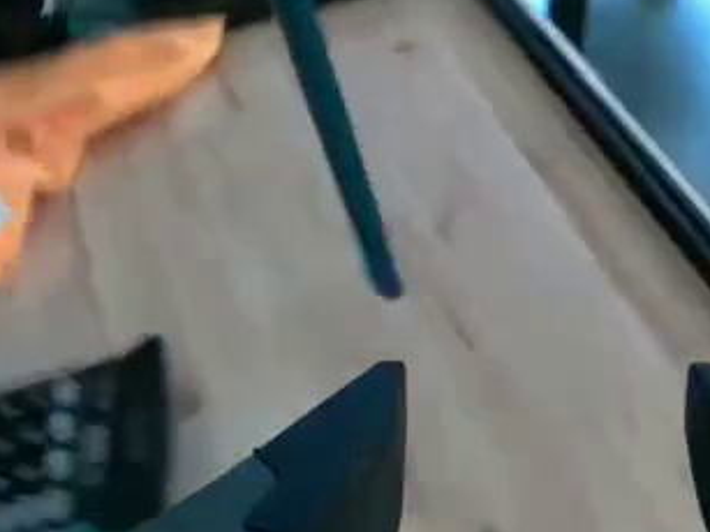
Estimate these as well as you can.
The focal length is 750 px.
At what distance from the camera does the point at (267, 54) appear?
631 millimetres
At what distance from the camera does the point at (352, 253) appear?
503 millimetres
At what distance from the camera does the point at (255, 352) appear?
468 millimetres
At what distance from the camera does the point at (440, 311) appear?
471 millimetres
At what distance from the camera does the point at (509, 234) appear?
500 millimetres
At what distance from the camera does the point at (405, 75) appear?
603 millimetres
